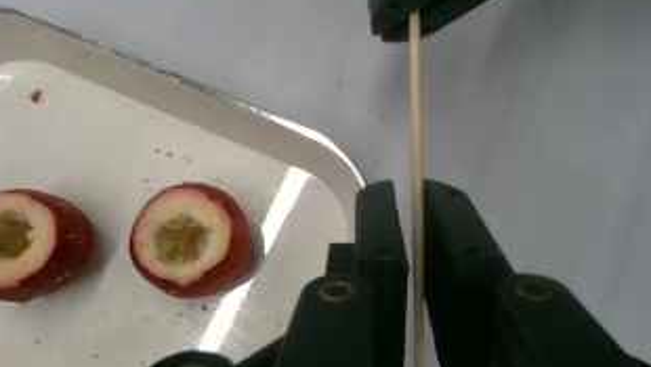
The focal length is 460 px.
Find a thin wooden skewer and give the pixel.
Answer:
[416,99]

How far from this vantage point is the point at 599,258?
134 millimetres

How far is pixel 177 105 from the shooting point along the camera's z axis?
14.5 cm

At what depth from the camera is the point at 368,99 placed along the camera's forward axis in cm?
15.0

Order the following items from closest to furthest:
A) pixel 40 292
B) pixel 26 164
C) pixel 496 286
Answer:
1. pixel 496 286
2. pixel 40 292
3. pixel 26 164

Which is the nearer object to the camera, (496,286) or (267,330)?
(496,286)

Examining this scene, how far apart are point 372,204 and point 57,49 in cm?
11.6

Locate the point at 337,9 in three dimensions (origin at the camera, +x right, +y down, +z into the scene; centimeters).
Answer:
(0.4, -6.0, 15.8)

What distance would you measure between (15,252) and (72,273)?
0.052ft

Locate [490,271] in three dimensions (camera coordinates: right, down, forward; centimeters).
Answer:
(2.6, 1.4, 6.9)

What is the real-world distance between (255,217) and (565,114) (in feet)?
0.347

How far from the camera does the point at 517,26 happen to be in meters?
0.153

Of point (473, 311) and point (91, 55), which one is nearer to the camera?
point (473, 311)

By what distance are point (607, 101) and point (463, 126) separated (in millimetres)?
50

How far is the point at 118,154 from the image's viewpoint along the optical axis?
147mm

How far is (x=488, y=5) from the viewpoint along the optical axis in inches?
6.10

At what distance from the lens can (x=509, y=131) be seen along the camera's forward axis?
5.70 inches

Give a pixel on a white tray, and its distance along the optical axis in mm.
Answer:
[334,158], 129 mm

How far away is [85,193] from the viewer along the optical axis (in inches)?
5.71
